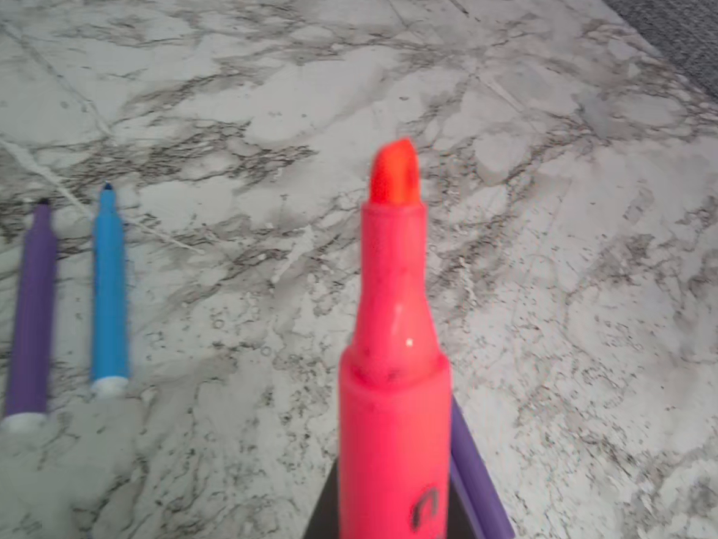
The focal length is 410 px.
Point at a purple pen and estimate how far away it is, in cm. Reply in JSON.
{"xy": [25, 407], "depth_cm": 17.8}
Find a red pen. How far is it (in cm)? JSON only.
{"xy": [392, 494], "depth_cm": 5.2}
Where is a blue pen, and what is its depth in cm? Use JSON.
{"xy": [111, 335], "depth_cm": 20.3}
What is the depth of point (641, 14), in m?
0.657
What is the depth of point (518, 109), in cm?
41.9
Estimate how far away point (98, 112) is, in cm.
28.7
